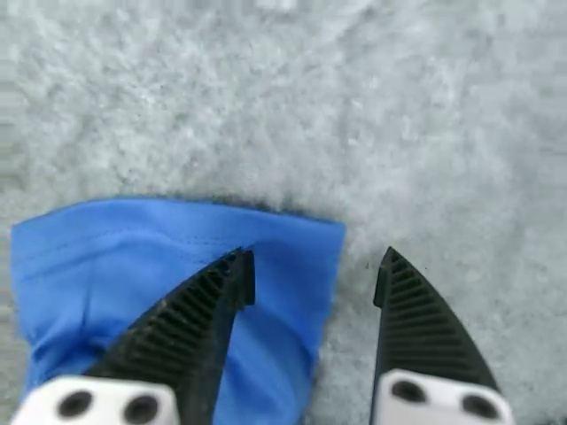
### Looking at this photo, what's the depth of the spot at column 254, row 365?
5.3 in.

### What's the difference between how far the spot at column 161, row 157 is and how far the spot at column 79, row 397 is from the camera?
1.9 in.

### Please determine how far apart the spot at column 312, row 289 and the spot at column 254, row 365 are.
1.3 in.

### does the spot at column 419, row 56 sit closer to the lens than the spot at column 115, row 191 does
Yes.

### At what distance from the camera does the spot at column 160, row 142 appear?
4.7 in.

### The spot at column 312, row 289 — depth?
5.2 in.

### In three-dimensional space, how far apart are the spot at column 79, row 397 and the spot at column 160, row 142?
2.8 in.

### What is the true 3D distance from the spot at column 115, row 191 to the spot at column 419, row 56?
3.9 in.

